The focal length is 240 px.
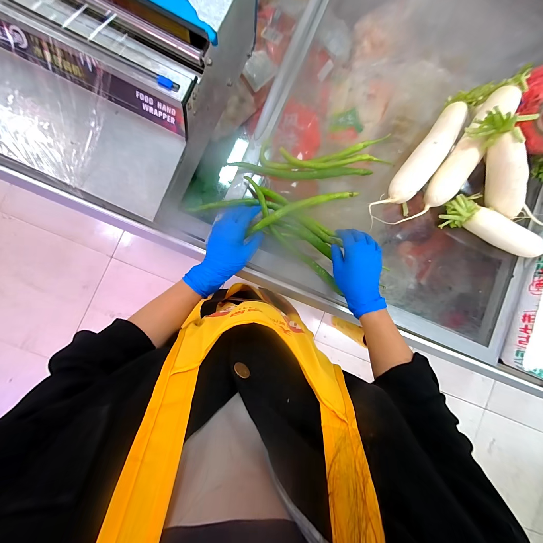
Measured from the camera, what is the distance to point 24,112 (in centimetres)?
37.1

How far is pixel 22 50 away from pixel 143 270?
103.8 cm

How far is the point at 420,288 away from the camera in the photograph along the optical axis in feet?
2.482

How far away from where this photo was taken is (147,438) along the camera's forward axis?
15.9 centimetres

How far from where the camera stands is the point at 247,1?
0.383 metres

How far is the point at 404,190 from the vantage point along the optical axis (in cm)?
46.9

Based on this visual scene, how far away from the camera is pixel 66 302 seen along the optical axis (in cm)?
118.3

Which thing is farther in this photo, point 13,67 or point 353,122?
point 353,122

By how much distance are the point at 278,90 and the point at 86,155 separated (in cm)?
37.5

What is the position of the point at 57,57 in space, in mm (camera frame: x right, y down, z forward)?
(-308, -308, 339)

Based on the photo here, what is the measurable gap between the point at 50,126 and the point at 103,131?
85mm

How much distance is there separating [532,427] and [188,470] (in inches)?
96.29

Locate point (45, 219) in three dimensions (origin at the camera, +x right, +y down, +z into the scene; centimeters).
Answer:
(-117.9, -27.1, 123.2)

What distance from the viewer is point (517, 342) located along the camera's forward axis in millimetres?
517

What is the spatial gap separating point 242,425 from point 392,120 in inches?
32.92

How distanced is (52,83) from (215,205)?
0.281 meters

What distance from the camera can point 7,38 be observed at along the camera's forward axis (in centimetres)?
35.2

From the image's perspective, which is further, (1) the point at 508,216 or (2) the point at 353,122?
(2) the point at 353,122

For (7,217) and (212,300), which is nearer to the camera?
(212,300)

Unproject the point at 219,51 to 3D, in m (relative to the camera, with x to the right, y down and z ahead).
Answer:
(-0.081, -0.340, 0.364)

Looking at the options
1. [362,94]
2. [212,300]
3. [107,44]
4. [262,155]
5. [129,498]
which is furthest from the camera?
[362,94]

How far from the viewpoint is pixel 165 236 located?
0.458 metres

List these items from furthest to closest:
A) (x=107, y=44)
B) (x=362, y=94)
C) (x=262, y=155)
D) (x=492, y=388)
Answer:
(x=492, y=388) > (x=362, y=94) > (x=262, y=155) > (x=107, y=44)
